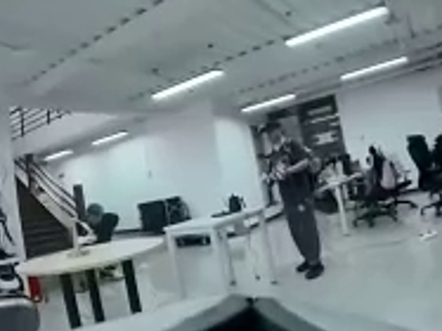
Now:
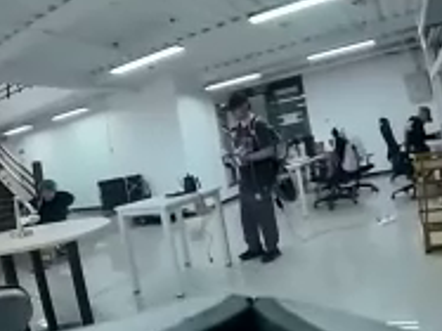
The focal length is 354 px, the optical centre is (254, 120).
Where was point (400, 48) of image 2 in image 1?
[432, 63]
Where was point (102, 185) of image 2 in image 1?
[142, 207]
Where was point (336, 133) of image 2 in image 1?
[373, 151]
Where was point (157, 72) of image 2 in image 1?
[195, 95]
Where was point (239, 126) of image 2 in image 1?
[277, 148]
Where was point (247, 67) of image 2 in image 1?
[281, 88]
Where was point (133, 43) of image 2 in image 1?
[173, 69]
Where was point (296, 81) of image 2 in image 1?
[330, 100]
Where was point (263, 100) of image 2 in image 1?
[297, 120]
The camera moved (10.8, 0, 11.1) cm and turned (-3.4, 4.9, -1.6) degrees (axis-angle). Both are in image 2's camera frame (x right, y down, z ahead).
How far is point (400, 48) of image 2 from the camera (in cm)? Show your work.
Same point in image 1: (432, 63)
Lens distortion: too large to triangulate
Depth ≈ 498.7 cm
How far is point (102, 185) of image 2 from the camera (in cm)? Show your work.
Same point in image 1: (142, 207)
Lens distortion: too large to triangulate
Depth ≈ 492.1 cm
